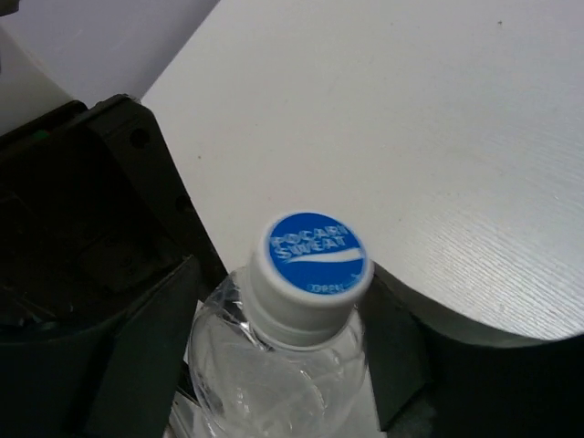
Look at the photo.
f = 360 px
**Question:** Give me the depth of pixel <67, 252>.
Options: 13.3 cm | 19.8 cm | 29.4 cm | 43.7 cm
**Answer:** 13.3 cm

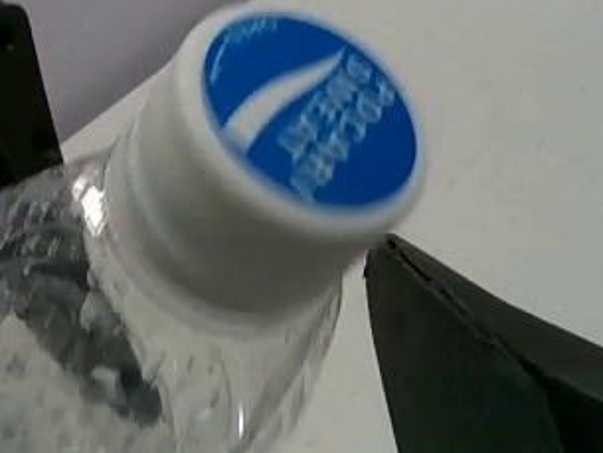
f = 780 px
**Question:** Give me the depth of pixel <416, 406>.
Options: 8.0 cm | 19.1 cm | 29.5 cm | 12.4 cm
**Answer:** 12.4 cm

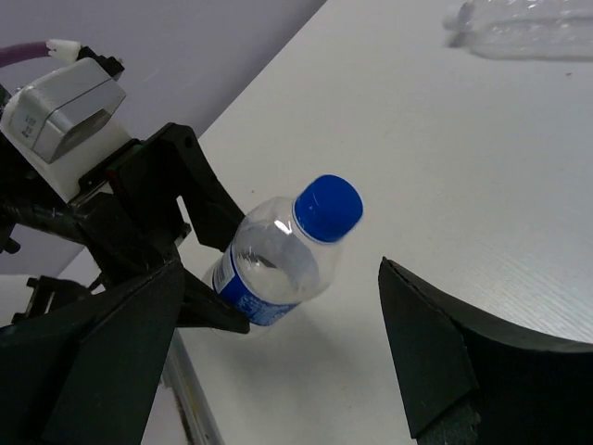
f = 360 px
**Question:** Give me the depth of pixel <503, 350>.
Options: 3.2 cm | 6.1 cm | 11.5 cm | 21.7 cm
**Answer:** 6.1 cm

